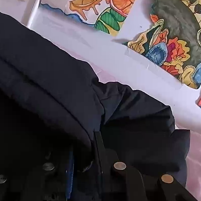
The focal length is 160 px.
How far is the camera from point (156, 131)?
0.188 m

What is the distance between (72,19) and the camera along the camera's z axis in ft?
1.239

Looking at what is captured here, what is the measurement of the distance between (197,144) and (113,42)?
314mm

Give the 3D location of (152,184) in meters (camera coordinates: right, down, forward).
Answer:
(0.028, 0.044, 0.070)

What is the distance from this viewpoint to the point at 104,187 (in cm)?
6.7

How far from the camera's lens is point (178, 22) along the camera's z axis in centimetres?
31.8

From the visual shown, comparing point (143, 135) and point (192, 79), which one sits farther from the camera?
point (192, 79)

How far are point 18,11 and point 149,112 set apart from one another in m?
0.509

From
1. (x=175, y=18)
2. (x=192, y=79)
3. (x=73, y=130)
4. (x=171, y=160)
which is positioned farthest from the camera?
(x=192, y=79)

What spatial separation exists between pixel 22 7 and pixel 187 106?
0.592 metres

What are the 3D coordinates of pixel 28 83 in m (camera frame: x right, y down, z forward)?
(-0.054, -0.013, 0.107)

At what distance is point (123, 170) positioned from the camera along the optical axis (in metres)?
0.075

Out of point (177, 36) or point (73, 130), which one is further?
point (177, 36)

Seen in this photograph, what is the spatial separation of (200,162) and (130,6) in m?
0.376

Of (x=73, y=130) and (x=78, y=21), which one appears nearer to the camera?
(x=73, y=130)

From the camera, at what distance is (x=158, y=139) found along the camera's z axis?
178mm

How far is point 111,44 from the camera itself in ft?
1.255

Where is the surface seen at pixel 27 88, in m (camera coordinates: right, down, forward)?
(-0.054, -0.009, 0.106)

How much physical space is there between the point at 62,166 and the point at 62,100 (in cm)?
5.0

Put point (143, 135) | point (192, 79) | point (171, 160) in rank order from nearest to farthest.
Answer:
1. point (171, 160)
2. point (143, 135)
3. point (192, 79)

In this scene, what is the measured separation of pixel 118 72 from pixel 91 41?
10.9 centimetres

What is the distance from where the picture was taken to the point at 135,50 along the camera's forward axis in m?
0.376

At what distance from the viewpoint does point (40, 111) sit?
0.108 metres
